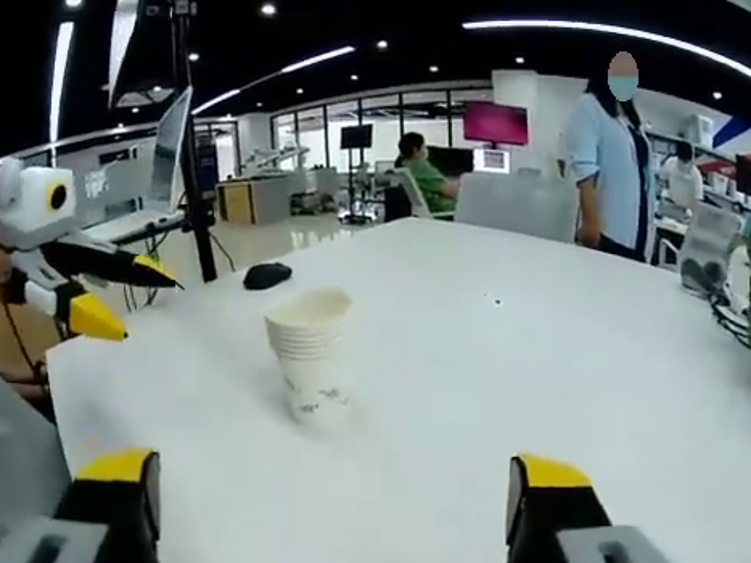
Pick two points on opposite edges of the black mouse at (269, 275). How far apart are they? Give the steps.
Actual size ≈ 9.5 cm
Opposite edges: (244, 278), (292, 273)
Size in the image = √((292 − 244)² + (278 − 273)²) = 48 px
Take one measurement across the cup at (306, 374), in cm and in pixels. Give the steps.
Actual size ≈ 11.9 cm
Opposite edges: (305, 423), (309, 291)
Size in the image = √((309 − 305)² + (423 − 291)²) = 132 px
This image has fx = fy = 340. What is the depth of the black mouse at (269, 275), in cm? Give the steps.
Depth = focal length × actual size ÷ size in the image = 340 × 9.5 ÷ 48 = 67.3 cm
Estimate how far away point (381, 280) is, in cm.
63.1
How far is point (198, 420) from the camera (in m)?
0.302
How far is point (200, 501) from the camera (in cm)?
21.4
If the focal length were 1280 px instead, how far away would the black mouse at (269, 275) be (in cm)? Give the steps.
Depth = focal length × actual size ÷ size in the image = 1280 × 9.5 ÷ 48 = 253.3 cm
